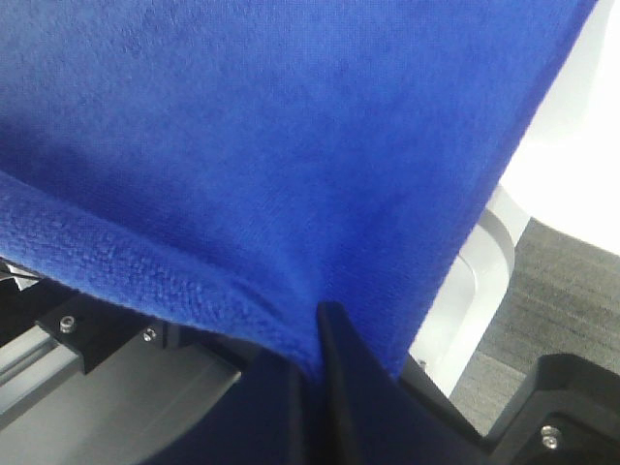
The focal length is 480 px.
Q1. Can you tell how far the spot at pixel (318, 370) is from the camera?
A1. 3.7 in.

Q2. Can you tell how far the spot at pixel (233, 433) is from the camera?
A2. 2.6 in.

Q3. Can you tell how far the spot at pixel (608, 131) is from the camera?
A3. 7.8 in.

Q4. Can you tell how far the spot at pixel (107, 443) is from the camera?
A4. 14.0 in.

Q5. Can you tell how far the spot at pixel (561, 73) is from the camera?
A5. 7.8 in.

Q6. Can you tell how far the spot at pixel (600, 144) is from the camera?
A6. 7.9 in.

